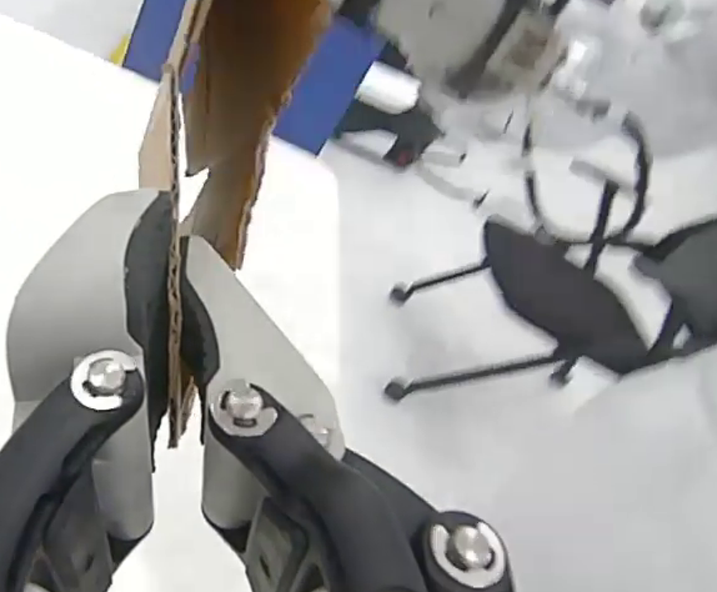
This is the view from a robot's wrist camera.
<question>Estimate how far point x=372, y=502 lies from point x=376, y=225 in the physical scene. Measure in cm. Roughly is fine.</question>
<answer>230 cm.</answer>
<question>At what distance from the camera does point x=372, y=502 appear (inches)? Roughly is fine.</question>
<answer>3 in.</answer>
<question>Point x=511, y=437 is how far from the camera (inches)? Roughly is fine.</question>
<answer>73 in.</answer>
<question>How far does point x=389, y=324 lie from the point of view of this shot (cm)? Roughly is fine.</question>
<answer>193 cm.</answer>
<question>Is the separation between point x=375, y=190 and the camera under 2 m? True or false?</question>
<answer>False.</answer>
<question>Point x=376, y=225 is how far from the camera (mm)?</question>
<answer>2363 mm.</answer>
